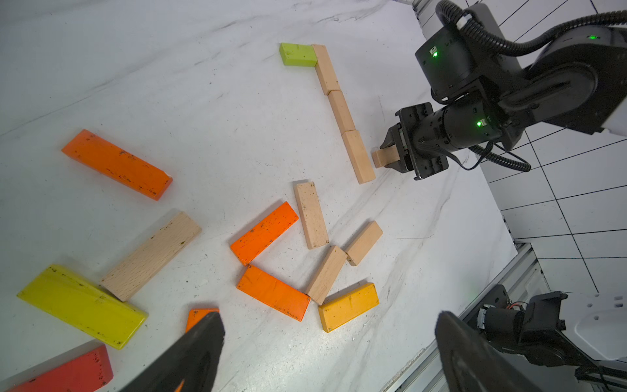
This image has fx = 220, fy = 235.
(1) How far must you still advance to be level with the yellow block at <81, 305>?
Solution: Approximately 7.0 centimetres
(2) Tell me the up/down offset of the red block at <68, 373> relative to the end effector's line of sight in the wrist image.
Solution: Down by 11.7 centimetres
(3) what sideways move puts the gripper in line with the yellow block at <81, 305>?
Solution: Left by 21.3 centimetres
(4) In this image, is the loose blocks at <268, 232> less than 30 centimetres from the tips of the fingers? Reply YES or NO.
Solution: YES
(5) Looking at the image, how far left or right of the fingertips is the red block at <68, 373>?
Solution: Left by 21.2 centimetres
